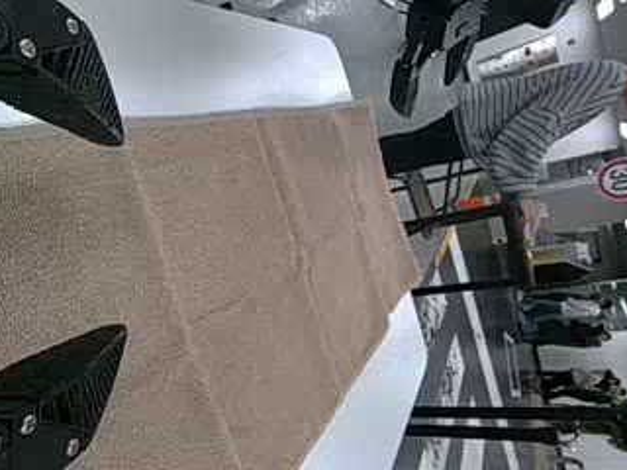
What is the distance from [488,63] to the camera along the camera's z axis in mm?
7634

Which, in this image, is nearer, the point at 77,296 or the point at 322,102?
the point at 77,296

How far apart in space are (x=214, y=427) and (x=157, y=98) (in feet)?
0.851

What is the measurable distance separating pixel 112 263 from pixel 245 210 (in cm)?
15.7

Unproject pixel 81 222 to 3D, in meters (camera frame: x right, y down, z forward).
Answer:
(-0.144, -0.008, 0.253)

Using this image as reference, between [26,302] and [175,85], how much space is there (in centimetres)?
21.4

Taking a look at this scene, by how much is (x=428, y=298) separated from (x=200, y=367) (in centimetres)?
368.0

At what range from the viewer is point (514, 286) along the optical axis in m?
1.760

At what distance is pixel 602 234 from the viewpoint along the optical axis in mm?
7437

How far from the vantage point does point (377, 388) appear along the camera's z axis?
58.5 cm

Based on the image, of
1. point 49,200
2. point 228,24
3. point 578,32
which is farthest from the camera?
point 578,32

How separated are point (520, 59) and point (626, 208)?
2.977 m

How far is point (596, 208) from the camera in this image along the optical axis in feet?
21.909

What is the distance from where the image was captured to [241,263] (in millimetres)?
382

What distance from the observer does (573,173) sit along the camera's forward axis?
26.022 ft

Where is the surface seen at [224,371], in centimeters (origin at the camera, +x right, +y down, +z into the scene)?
(-7.2, 10.9, 33.6)

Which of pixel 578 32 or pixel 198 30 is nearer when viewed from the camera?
pixel 198 30

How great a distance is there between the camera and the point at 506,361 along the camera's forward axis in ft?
22.045

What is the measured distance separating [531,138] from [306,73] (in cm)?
140.9

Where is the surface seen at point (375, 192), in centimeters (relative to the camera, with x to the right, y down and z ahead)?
(10.1, -7.0, 72.0)

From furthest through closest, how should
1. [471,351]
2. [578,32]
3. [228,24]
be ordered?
1. [578,32]
2. [471,351]
3. [228,24]

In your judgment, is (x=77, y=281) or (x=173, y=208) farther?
(x=173, y=208)

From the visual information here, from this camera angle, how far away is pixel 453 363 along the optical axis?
4.115 meters
